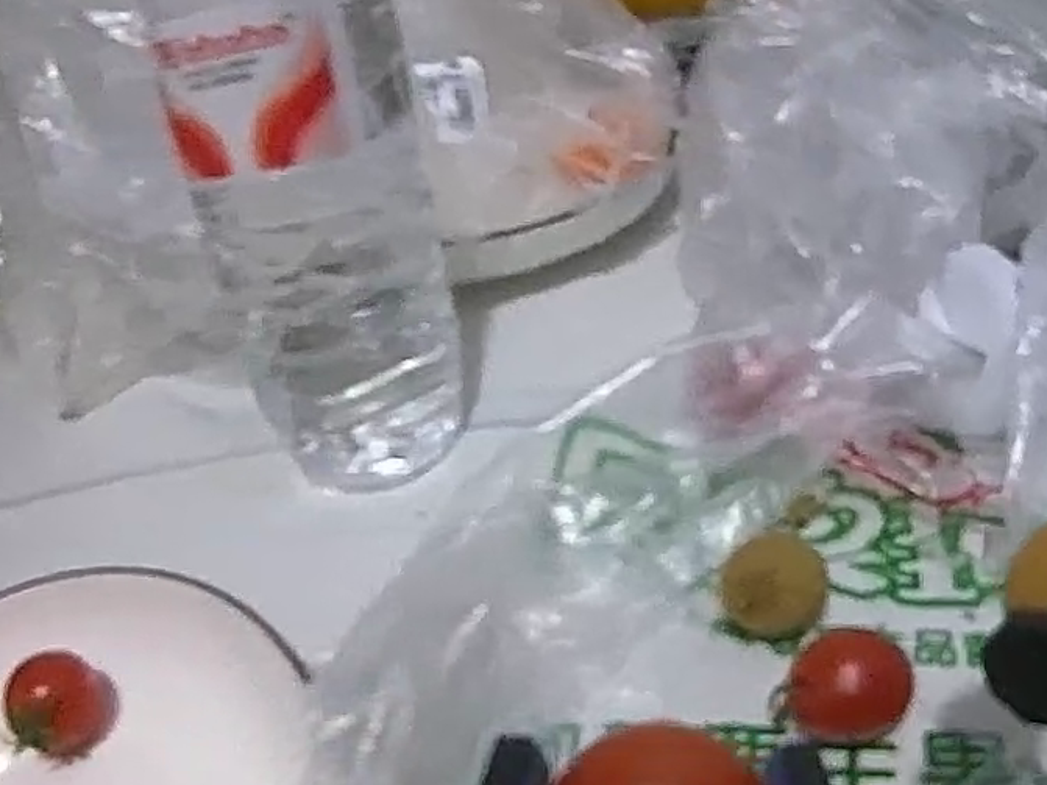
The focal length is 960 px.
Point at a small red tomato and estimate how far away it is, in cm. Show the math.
Location: (849, 681)
Edges: (782, 688), (915, 688)
Span in pixels = 915 - 782 = 133 px
Actual span: about 3.0 cm
Distance from the camera = focal length * actual span / span in pixels = 960 * 3.0 / 133 = 21.7 cm
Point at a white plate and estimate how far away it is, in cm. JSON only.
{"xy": [156, 774], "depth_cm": 21.3}
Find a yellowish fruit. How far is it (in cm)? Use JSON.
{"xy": [773, 584], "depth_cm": 22.8}
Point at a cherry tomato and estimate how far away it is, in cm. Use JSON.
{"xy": [55, 698], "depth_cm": 20.6}
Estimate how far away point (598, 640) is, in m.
0.232
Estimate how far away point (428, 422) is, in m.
0.294
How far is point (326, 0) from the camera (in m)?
0.197
